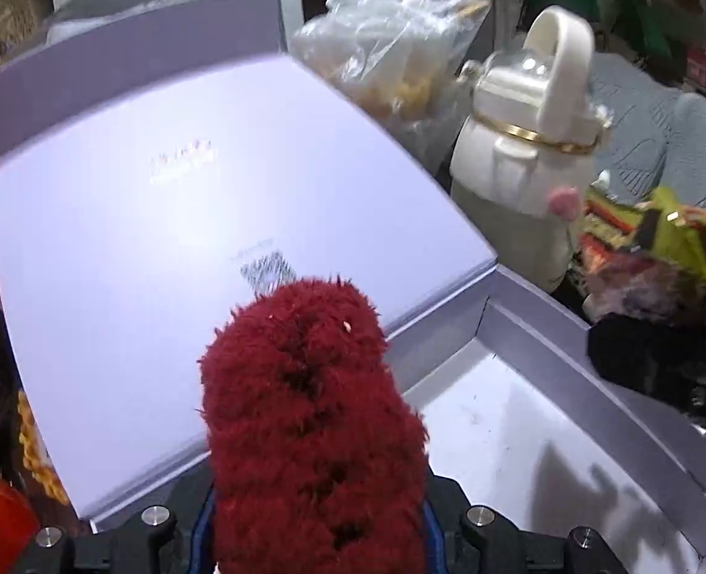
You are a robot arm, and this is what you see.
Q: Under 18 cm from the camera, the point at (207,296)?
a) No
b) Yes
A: b
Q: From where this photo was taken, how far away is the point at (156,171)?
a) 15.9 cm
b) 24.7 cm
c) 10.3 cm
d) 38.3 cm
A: a
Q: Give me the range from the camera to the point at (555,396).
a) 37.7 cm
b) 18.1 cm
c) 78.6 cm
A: b
